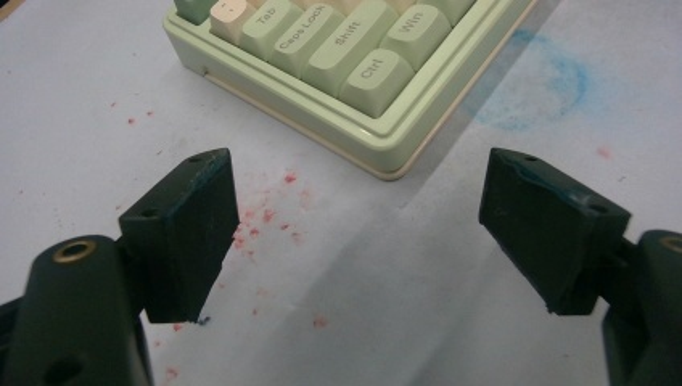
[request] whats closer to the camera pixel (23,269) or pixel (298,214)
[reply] pixel (298,214)
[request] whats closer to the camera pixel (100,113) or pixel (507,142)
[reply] pixel (507,142)
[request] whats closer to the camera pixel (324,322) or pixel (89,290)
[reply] pixel (89,290)
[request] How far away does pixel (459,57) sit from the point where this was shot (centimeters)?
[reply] 12.2 centimeters
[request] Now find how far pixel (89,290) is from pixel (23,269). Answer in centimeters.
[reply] 15.0 centimeters
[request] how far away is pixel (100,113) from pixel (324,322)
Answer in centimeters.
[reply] 18.3 centimeters
